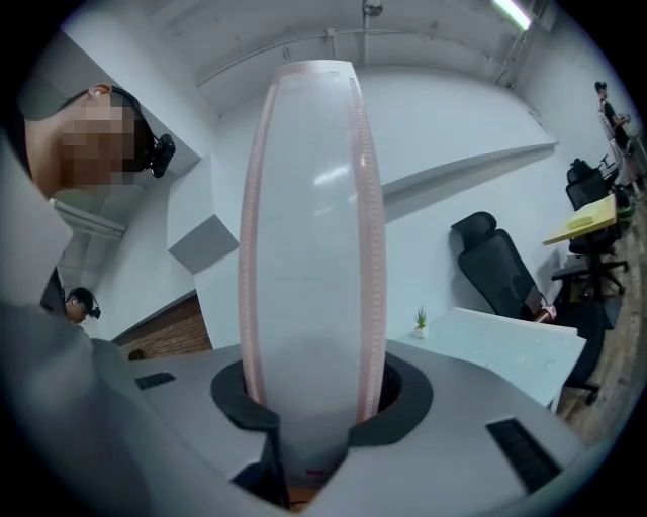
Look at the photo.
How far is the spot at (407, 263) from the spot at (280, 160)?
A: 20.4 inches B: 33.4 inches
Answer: B: 33.4 inches
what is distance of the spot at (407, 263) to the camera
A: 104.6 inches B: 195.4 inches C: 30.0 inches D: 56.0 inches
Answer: C: 30.0 inches
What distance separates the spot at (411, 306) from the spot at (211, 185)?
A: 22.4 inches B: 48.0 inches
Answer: B: 48.0 inches
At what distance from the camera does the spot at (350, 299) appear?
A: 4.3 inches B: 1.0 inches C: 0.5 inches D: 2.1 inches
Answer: D: 2.1 inches
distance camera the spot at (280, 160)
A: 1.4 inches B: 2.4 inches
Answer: B: 2.4 inches
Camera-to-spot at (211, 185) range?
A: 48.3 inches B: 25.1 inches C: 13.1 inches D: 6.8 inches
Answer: B: 25.1 inches
